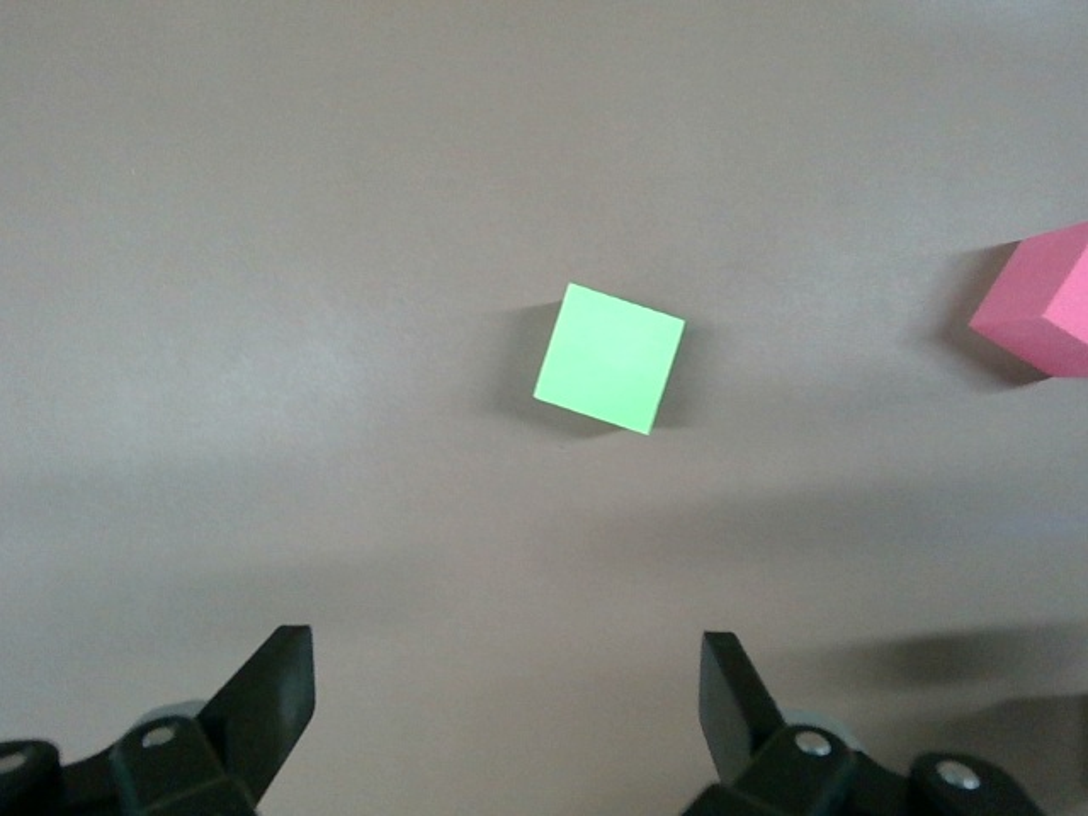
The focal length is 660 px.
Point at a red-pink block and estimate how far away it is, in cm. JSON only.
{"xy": [1032, 313], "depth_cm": 33.2}
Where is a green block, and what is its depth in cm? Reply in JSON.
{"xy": [609, 356], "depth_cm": 32.8}
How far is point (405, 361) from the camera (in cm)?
39.0
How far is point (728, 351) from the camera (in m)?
0.388
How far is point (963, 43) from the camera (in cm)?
37.9
